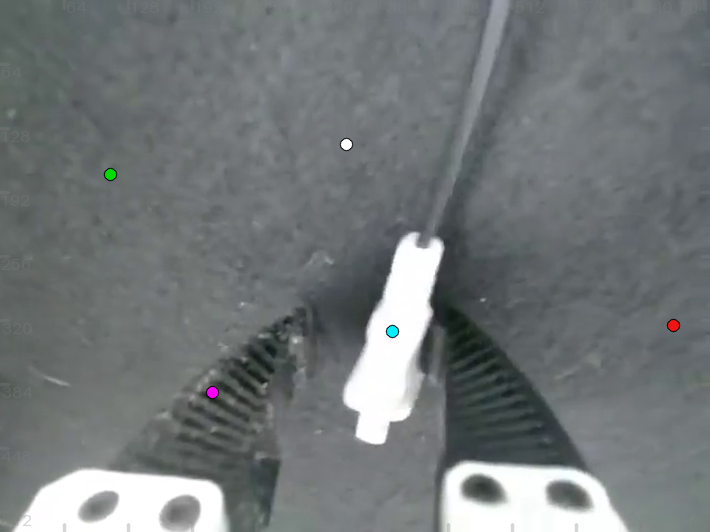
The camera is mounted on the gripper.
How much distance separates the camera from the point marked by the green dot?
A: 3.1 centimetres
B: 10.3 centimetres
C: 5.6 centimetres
B
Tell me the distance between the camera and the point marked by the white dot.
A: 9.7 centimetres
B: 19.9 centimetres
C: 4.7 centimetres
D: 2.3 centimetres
A
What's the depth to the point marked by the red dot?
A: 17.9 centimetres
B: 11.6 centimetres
B
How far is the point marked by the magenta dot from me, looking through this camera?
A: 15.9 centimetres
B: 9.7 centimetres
B
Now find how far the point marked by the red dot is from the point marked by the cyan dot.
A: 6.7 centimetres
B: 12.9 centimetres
A
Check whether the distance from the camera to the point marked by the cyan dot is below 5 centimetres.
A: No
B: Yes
A
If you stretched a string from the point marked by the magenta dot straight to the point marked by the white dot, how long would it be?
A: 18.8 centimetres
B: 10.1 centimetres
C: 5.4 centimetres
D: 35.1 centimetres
C
